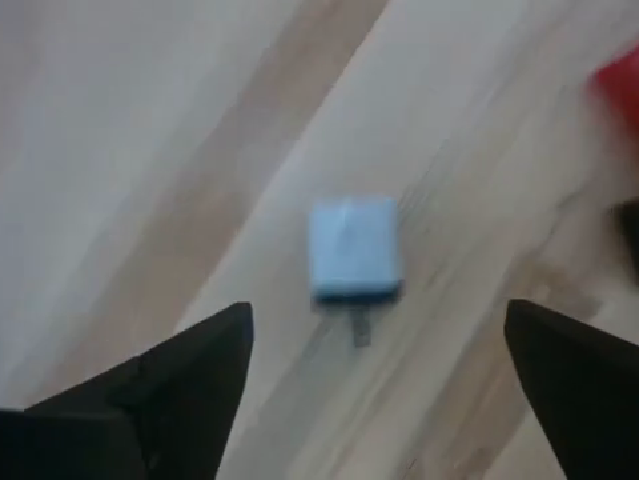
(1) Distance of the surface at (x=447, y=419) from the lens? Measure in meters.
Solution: Around 0.161 meters.
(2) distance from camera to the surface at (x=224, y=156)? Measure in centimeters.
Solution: Around 15.9 centimeters.
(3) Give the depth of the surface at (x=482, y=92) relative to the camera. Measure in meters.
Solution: Around 0.155 meters.
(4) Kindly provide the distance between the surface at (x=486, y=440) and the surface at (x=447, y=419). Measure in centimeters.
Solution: Around 1.8 centimeters.
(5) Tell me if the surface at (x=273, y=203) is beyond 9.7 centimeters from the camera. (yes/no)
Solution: Yes.
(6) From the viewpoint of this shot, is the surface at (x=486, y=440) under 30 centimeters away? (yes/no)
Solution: Yes.
